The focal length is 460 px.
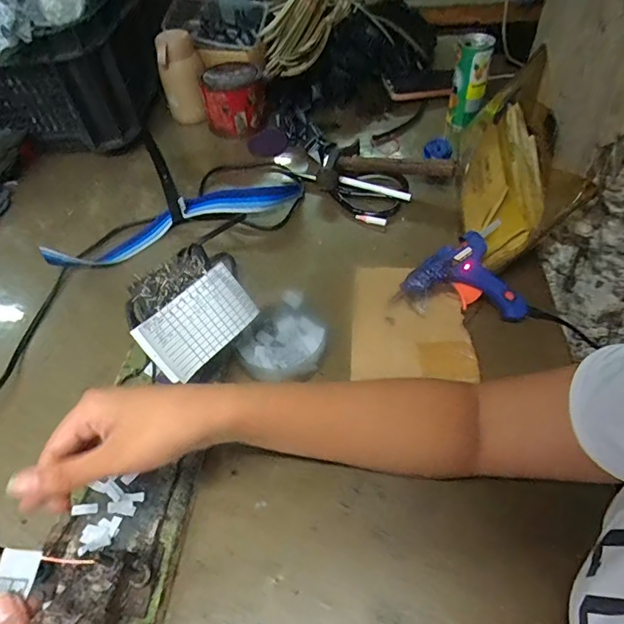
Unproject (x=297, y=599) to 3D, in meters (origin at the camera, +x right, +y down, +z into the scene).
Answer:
(-0.011, 0.221, 0.350)

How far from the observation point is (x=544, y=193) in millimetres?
499

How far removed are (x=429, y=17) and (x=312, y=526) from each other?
117.5 centimetres

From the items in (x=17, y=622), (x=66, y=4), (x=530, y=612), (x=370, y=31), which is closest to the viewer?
(x=17, y=622)

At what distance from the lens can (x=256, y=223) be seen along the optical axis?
2.043 feet

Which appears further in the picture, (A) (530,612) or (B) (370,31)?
(B) (370,31)

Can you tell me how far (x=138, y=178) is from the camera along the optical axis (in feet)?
2.420

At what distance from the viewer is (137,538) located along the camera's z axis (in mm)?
367

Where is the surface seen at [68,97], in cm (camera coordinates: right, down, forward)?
(-38.0, -33.5, 71.1)

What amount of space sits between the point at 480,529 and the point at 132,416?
0.922 feet

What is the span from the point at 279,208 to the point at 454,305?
0.273 m

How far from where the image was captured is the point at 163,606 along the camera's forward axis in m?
0.346

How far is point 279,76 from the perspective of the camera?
775mm

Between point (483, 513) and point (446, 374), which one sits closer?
point (483, 513)

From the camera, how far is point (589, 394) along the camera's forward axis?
268 millimetres

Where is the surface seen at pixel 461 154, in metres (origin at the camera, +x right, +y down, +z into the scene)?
(0.222, -0.234, 0.674)

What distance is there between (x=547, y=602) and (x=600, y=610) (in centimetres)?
10.0

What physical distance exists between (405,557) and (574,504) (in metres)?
0.137

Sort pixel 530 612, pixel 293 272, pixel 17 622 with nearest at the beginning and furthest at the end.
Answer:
pixel 17 622, pixel 530 612, pixel 293 272

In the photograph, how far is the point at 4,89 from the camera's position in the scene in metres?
0.717

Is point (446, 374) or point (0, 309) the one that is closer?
point (446, 374)

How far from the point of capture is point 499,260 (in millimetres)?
513

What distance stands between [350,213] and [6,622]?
543 mm
